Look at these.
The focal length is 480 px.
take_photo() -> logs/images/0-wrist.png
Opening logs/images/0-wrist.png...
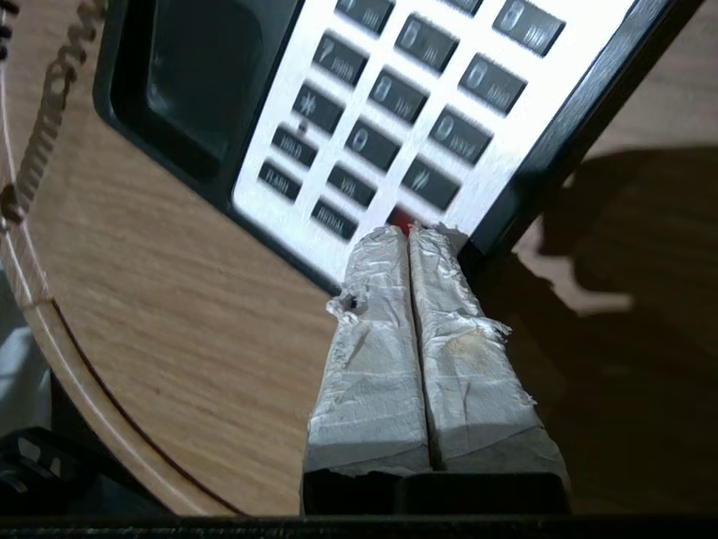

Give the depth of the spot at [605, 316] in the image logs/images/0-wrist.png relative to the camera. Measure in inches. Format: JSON {"estimate_in": 5.9}
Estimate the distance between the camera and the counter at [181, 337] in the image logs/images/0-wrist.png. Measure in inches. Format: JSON {"estimate_in": 8.5}
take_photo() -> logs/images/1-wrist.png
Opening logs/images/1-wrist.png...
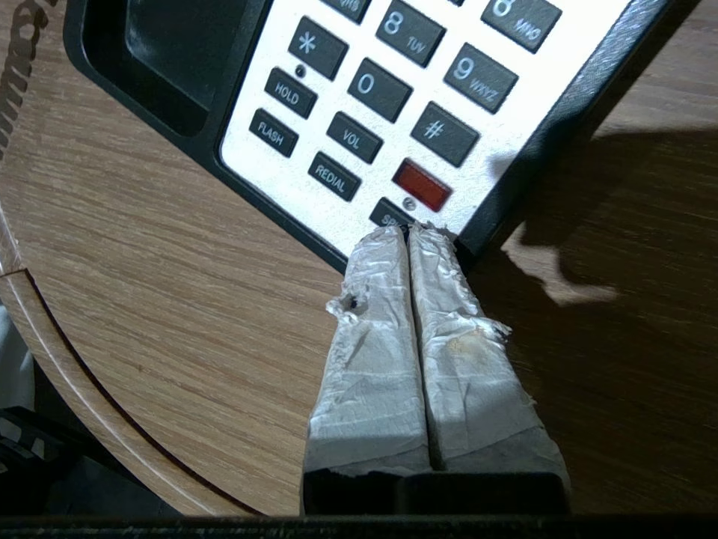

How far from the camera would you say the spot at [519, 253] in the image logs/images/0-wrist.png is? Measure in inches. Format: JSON {"estimate_in": 6.2}
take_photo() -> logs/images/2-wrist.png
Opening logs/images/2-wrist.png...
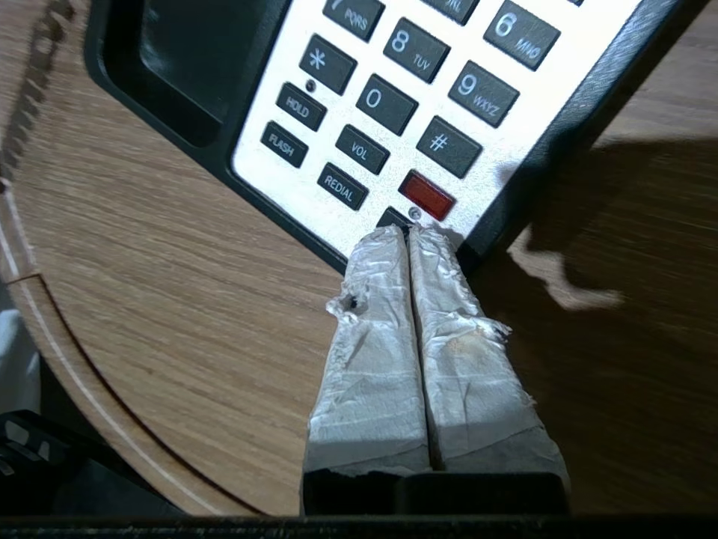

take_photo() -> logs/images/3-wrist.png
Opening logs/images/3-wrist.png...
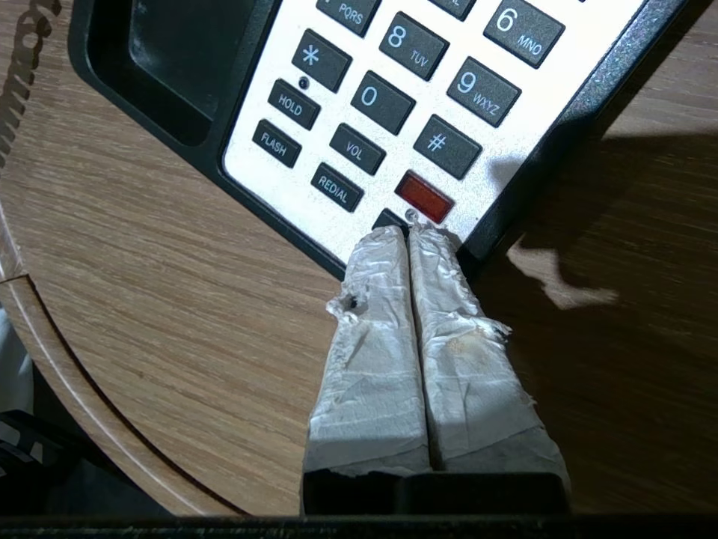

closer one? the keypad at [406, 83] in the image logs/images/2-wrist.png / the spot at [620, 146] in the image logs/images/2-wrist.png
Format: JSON {"estimate": "keypad at [406, 83] in the image logs/images/2-wrist.png"}
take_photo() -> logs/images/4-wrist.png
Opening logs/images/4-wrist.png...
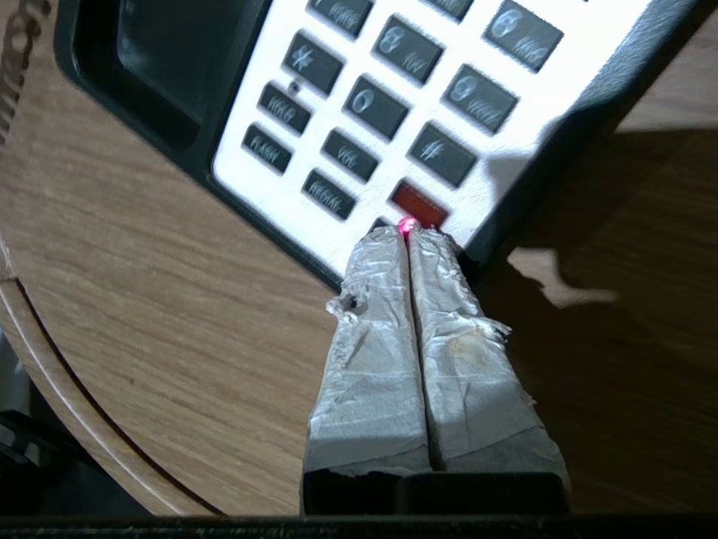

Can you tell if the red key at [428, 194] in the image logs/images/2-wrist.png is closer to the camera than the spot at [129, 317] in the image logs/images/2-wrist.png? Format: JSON {"estimate": true}
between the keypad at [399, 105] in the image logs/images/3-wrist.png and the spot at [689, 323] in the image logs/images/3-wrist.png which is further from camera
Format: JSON {"estimate": "spot at [689, 323] in the image logs/images/3-wrist.png"}
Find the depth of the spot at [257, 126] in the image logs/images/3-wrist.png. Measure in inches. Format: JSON {"estimate_in": 5.1}
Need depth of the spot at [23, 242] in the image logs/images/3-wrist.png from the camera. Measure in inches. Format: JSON {"estimate_in": 8.6}
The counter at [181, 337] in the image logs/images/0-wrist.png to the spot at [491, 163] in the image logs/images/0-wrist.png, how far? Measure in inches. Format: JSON {"estimate_in": 6.2}
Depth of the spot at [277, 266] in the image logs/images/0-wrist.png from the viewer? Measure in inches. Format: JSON {"estimate_in": 7.4}
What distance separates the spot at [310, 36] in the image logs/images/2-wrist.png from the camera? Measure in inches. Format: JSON {"estimate_in": 4.7}
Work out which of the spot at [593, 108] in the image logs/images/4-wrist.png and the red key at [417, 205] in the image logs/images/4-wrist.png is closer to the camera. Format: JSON {"estimate": "spot at [593, 108] in the image logs/images/4-wrist.png"}
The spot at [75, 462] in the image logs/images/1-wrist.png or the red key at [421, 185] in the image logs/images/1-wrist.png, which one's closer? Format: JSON {"estimate": "red key at [421, 185] in the image logs/images/1-wrist.png"}
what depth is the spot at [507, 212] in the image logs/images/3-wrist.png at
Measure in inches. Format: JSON {"estimate_in": 4.4}
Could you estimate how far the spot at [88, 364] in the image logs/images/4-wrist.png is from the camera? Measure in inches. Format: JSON {"estimate_in": 8.5}
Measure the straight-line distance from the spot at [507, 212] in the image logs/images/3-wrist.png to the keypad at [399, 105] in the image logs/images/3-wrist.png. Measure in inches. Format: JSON {"estimate_in": 1.4}
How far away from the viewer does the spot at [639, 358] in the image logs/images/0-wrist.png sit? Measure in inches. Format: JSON {"estimate_in": 5.9}
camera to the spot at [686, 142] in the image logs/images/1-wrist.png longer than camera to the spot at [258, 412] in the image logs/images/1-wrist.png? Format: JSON {"estimate": false}
